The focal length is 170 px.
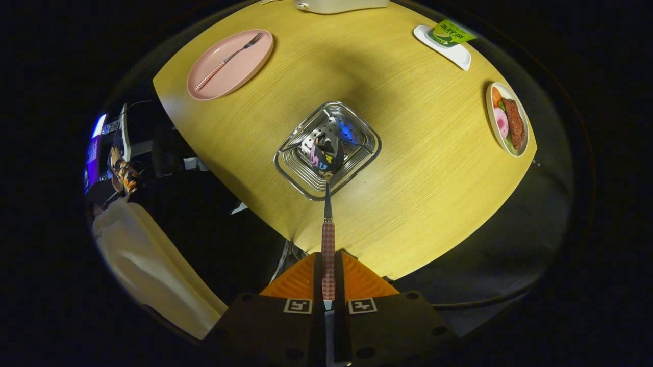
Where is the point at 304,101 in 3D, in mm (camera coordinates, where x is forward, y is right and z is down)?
(216, -40, -154)

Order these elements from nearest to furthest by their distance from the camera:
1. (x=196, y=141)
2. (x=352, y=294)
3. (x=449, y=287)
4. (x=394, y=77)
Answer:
(x=352, y=294), (x=394, y=77), (x=196, y=141), (x=449, y=287)

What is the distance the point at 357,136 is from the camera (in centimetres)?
22.4

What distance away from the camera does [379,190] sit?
0.851ft

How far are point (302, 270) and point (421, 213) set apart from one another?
0.25 meters

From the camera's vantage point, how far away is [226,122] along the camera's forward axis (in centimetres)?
23.0

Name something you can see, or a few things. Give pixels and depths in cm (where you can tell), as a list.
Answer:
- spoon (327, 203)
- pink plate (245, 66)
- wire cutlery holder (306, 178)
- yellow wooden table (408, 178): 24.8 cm

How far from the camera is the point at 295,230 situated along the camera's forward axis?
0.988 ft

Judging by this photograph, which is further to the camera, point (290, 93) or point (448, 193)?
point (448, 193)

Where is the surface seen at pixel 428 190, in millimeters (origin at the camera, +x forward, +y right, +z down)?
(254, 167, 0)

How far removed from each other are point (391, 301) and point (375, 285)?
0.03m

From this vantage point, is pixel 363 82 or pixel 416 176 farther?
pixel 416 176

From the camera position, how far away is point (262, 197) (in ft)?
0.92

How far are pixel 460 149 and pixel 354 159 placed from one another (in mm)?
197

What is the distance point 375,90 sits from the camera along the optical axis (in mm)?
201

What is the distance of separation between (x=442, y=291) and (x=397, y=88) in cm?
82.6

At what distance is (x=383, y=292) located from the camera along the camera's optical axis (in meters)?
0.08

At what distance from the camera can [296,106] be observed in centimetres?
22.0
